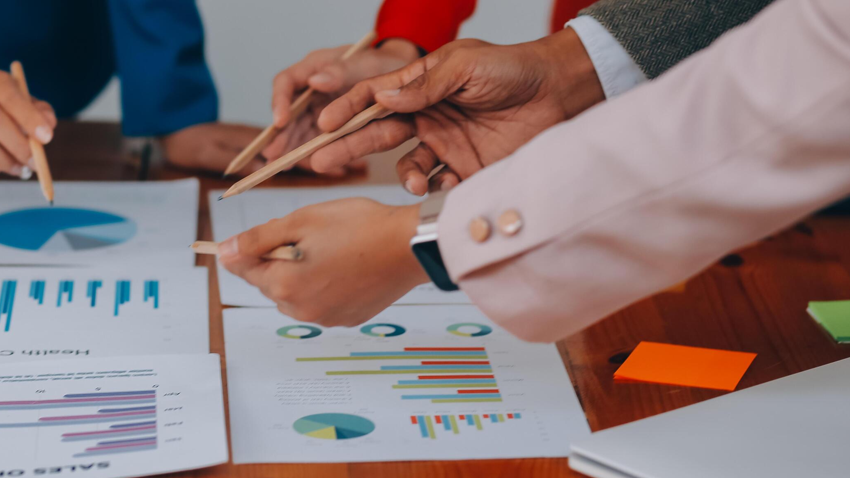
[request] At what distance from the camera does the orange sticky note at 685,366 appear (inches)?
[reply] 35.8 inches
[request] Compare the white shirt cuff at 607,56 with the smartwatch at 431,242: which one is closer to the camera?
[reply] the smartwatch
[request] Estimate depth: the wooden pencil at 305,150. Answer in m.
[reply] 0.985 metres
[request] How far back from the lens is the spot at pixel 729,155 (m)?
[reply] 0.739 metres
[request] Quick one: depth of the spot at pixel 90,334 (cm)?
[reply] 92.9 centimetres
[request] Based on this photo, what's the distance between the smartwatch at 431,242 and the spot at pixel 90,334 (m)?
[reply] 0.238 metres
